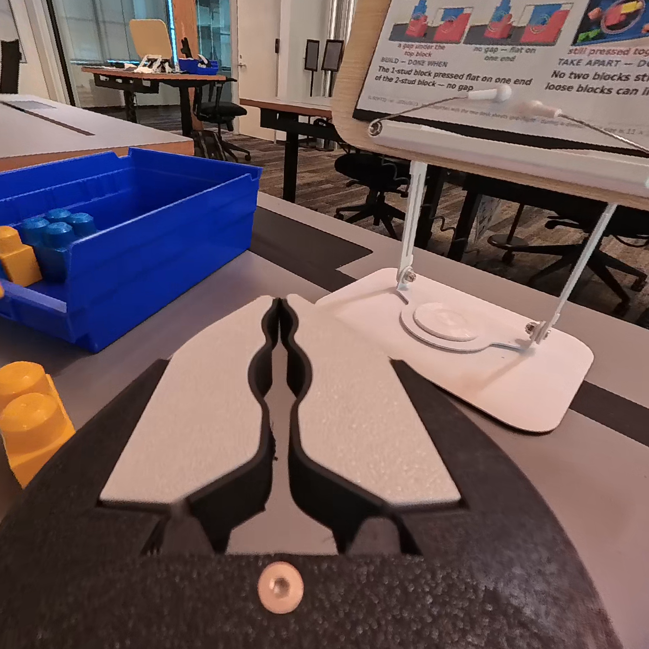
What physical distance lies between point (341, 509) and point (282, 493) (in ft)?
0.542

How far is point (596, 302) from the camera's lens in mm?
2070

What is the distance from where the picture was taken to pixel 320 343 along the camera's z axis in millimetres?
102

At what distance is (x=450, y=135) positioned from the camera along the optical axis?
28.0 cm

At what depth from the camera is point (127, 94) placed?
3.358 metres

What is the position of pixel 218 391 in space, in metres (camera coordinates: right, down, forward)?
(-0.024, 0.015, 0.084)

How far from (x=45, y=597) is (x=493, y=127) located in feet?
1.085

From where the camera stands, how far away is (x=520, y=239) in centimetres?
271.5

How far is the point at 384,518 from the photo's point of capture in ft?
0.207

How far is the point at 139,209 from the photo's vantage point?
1.731 ft

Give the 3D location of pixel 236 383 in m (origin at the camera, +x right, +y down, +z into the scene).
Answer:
(-0.021, 0.014, 0.086)

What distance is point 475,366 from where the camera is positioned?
33.6 centimetres

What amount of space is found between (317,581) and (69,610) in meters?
0.032

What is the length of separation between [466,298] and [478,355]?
0.337ft

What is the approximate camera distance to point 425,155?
0.316 metres

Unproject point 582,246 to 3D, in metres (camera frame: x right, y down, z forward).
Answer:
(1.287, -0.395, 2.080)

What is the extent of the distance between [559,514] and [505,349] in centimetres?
15.8
